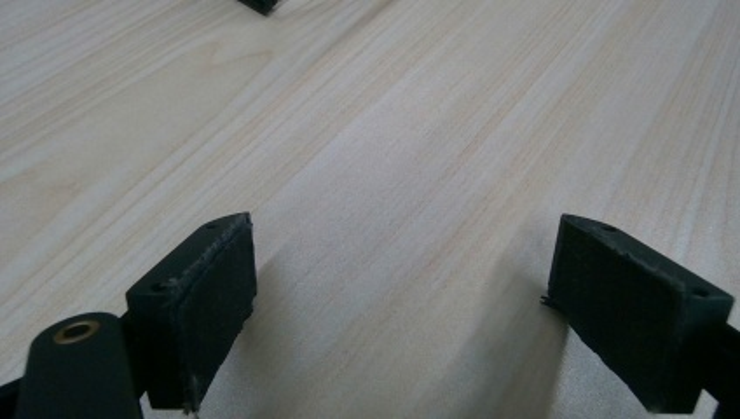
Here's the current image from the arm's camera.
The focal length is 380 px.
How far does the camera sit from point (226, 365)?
Around 0.098 metres.
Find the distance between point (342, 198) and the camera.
The depth is 0.121 metres.
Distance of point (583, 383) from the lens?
I'd estimate 0.096 metres.
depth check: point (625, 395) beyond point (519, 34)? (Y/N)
N
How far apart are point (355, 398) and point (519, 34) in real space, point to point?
That's roughly 0.151 metres.
